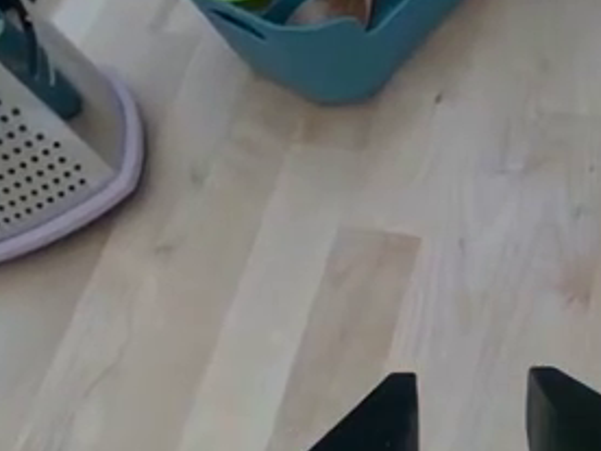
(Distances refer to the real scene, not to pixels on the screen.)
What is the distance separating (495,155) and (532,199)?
3.6 cm

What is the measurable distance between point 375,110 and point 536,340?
0.176 metres

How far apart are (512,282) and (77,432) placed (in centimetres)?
24.4

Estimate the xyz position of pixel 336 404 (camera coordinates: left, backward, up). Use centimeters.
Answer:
(-1.8, -34.9, -8.9)

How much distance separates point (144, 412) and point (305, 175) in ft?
0.526

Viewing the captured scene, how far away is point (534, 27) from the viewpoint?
0.426m

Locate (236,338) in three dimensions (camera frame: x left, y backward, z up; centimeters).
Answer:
(3.3, -38.6, -6.1)

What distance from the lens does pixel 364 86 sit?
422mm

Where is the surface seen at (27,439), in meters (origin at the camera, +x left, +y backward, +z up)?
(0.146, -0.397, -0.116)

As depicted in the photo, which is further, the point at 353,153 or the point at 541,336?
the point at 353,153

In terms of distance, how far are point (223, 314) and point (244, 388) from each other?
0.151 feet

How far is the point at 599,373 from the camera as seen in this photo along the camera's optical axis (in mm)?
314

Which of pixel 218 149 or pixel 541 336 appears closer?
pixel 541 336

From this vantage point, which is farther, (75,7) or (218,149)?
(75,7)

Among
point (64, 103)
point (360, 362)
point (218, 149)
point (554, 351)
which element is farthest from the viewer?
point (218, 149)

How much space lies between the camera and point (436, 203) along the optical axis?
387 mm

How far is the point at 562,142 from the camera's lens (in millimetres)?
381

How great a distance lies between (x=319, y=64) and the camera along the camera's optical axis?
0.405 m

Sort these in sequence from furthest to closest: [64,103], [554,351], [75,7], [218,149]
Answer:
1. [75,7]
2. [218,149]
3. [64,103]
4. [554,351]

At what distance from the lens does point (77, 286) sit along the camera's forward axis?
0.436m

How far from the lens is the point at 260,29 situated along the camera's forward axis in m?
0.399

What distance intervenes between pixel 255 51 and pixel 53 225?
0.512 ft

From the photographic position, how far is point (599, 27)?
0.411 metres
